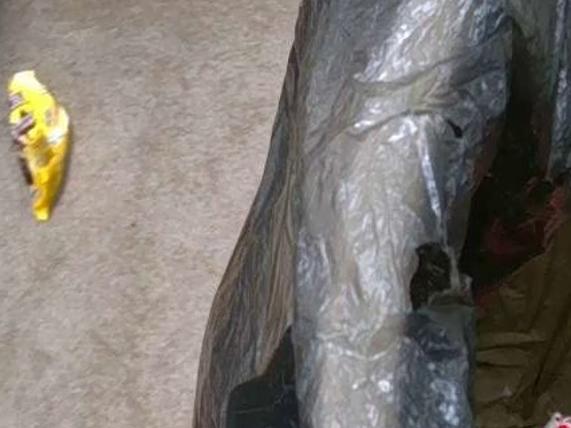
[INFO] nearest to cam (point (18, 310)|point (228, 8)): Point (18, 310).
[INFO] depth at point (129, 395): 625 mm.
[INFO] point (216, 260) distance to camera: 721 mm.
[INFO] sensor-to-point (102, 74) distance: 938 mm.
